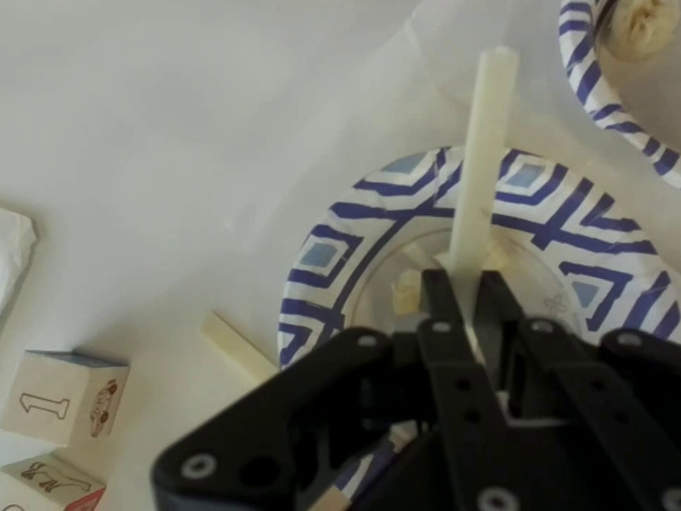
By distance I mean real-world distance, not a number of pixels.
the spot at (145,411) ↔ the spot at (326,199) distance:
12.4 centimeters
nearest pick (the spot at (145,411), the spot at (631,417)):
the spot at (631,417)
estimated 3D distance, the spot at (69,401) to the spot at (120,330):
4.2 centimeters
distance from camera to the spot at (326,199):
24.5 centimeters
nearer item, the spot at (120,330) vs the spot at (69,401):
the spot at (69,401)
the spot at (627,123) z-depth:
20.6 centimeters
the spot at (657,213) z-depth:
23.0 centimeters
the spot at (627,123) → the spot at (631,417) length:
15.9 centimeters
